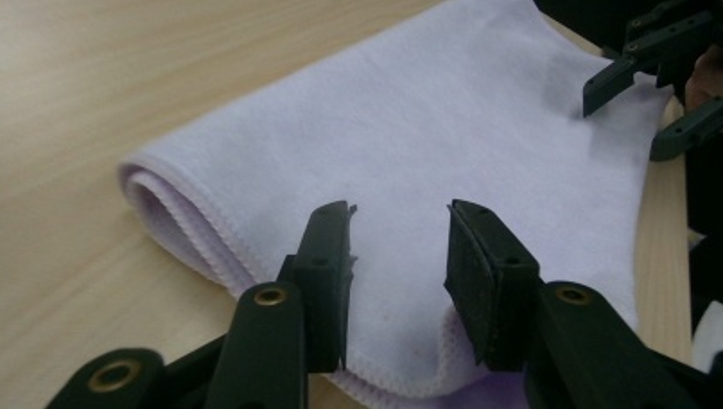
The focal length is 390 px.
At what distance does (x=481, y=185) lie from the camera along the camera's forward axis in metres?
0.20

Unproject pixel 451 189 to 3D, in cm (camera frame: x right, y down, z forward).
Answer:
(4.4, -0.8, 19.3)

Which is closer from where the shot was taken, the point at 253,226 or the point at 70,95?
the point at 253,226

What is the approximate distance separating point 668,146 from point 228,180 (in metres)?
0.24

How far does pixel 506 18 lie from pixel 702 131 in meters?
0.17

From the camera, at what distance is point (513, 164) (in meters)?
0.22

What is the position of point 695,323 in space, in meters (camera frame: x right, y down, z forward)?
(0.250, 0.089, 0.288)

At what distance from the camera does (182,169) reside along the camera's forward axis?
109 millimetres

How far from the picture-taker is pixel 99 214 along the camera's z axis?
0.14 metres

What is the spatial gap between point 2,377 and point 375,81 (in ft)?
0.64

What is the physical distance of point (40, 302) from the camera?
119 mm

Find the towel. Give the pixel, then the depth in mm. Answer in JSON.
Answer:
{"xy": [449, 146], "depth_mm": 212}

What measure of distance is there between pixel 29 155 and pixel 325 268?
14.2cm

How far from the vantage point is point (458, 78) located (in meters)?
0.26

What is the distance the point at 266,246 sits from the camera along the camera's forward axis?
0.395 feet

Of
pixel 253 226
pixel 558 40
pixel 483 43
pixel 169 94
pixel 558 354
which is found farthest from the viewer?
pixel 558 40

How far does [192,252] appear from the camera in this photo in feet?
0.45

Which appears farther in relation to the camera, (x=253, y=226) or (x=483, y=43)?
(x=483, y=43)
